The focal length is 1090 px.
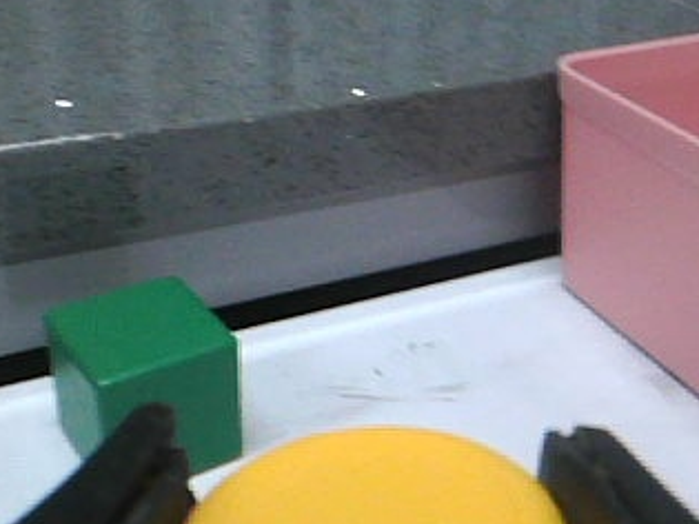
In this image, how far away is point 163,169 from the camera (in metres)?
0.395

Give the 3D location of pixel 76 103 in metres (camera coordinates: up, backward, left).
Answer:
(0.059, -0.405, 0.101)

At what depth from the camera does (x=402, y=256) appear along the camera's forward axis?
1.567 ft

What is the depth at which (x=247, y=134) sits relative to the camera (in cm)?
40.0

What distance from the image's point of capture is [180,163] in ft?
1.300

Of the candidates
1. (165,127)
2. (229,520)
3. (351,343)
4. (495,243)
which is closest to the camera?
(229,520)

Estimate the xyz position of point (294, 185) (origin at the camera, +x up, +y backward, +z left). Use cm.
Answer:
(3.0, -41.9, 2.1)

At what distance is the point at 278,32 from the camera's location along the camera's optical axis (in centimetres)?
48.2

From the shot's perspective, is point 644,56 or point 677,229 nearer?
point 677,229

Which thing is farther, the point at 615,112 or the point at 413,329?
the point at 413,329

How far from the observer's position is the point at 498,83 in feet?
1.439

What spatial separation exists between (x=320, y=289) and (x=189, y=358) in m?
0.127

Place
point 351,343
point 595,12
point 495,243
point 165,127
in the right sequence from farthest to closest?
point 595,12, point 495,243, point 351,343, point 165,127

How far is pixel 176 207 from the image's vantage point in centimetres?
40.6

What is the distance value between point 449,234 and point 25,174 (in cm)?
19.0

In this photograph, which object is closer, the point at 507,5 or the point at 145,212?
the point at 145,212

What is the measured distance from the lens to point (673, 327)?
1.339ft

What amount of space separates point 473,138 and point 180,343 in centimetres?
16.0

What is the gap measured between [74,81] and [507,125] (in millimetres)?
174

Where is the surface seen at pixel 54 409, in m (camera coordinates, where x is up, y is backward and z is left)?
(-0.053, -0.400, 0.107)

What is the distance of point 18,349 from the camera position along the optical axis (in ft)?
1.375

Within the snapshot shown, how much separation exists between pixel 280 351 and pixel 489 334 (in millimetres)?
86

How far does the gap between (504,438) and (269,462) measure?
29.0 centimetres
